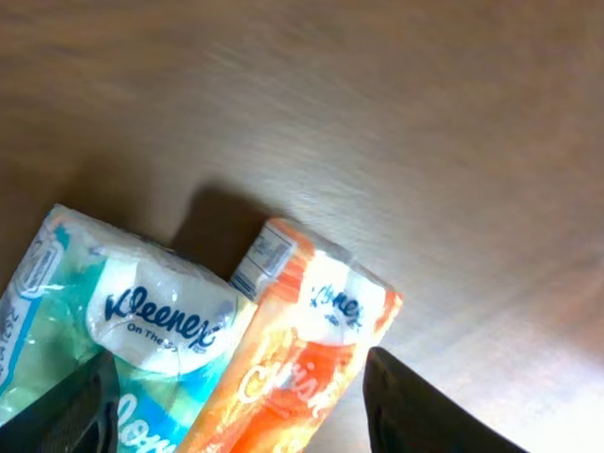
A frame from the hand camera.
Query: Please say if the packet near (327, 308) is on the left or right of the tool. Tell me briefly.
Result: From what I can see, right.
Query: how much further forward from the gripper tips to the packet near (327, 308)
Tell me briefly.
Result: Roughly 2.3cm ahead of the tips.
